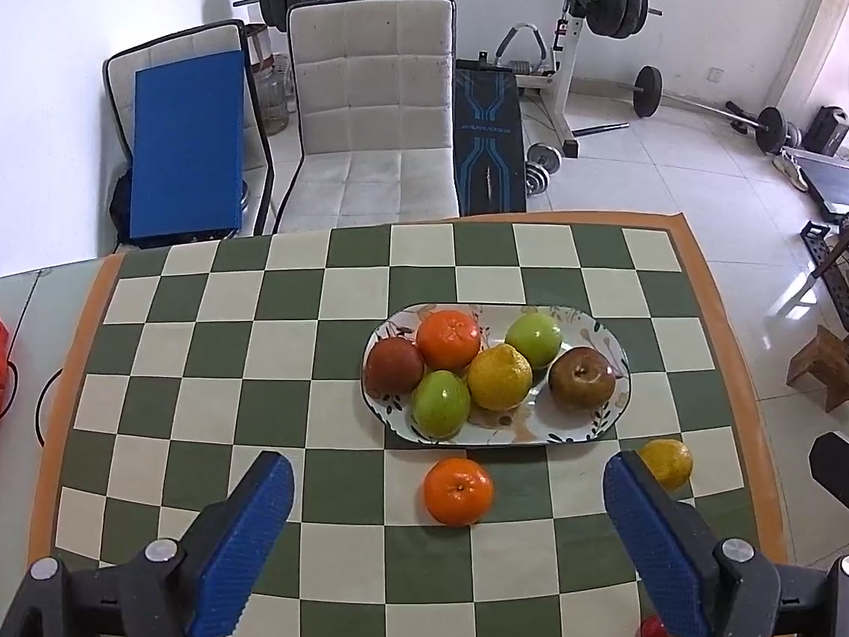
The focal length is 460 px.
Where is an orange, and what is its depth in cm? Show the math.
Position in the image: (456, 488)
Edge pixels: (432, 516), (481, 467)
Span in the image = √((481 − 432)² + (516 − 467)²) = 69 px
Physical span ≈ 6.0 cm
Distance from the camera = focal length × physical span / span in the image = 460 × 6.0 / 69 = 40.0 cm
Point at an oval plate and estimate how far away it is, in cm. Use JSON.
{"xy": [535, 424], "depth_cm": 44.3}
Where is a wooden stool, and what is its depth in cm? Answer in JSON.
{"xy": [824, 357], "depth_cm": 112.7}
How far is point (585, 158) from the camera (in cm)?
185.6
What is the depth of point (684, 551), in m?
0.075
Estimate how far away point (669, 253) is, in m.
0.585
